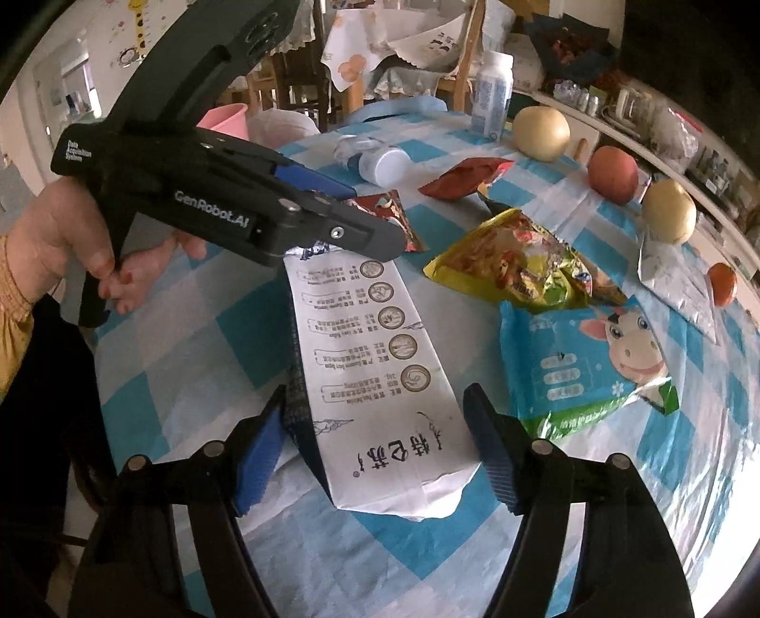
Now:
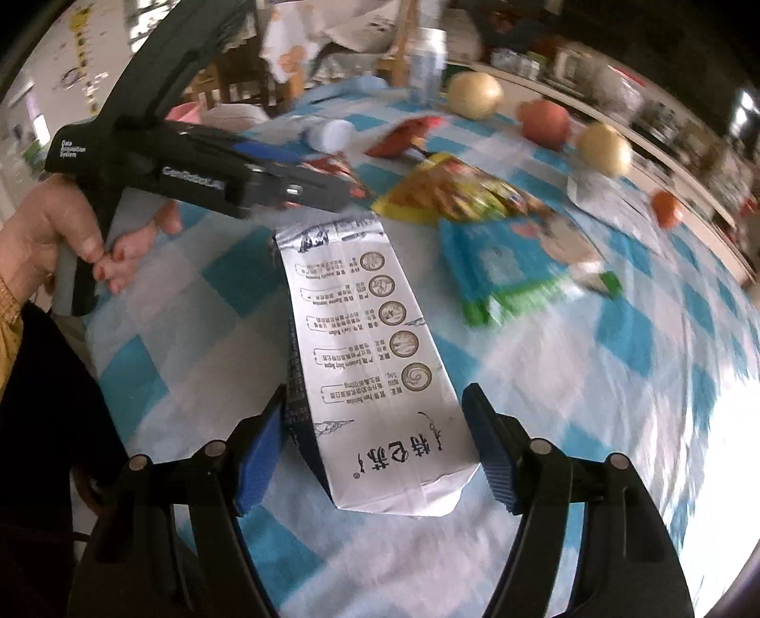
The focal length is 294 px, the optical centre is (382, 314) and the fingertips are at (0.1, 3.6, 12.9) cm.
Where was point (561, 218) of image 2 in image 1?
[631, 310]
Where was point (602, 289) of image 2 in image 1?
[657, 402]
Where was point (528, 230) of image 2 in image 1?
[596, 328]
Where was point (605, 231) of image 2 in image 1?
[665, 313]
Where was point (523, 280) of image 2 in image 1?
[583, 400]
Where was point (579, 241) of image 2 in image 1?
[649, 348]
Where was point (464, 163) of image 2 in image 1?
[533, 225]
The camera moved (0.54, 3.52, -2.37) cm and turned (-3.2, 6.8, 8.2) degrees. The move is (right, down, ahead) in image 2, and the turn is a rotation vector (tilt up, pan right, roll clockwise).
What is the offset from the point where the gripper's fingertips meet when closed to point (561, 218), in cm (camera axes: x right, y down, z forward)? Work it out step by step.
Match in image 1: (631, 310)
Lens distortion: too large to triangulate
Depth ≈ 15.6 cm
Right of the camera ≈ 11.5 cm
Down from the camera ≈ -6.2 cm
Offset = (right, down, depth) − fingertips = (11.5, -6.2, 15.6) − (0.1, 3.6, 12.9) = (11.4, -9.8, 2.7) cm
Between the fingers? no
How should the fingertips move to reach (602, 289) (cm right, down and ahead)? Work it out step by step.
Match in image 1: (657, 402)
Lens distortion: too large to triangulate
Depth ≈ 13.5 cm
Right of the camera ≈ 12.8 cm
Down from the camera ≈ -1.5 cm
Offset = (right, down, depth) − fingertips = (12.8, -1.5, 13.5) − (0.1, 3.6, 12.9) = (12.7, -5.1, 0.6) cm
Between the fingers? no
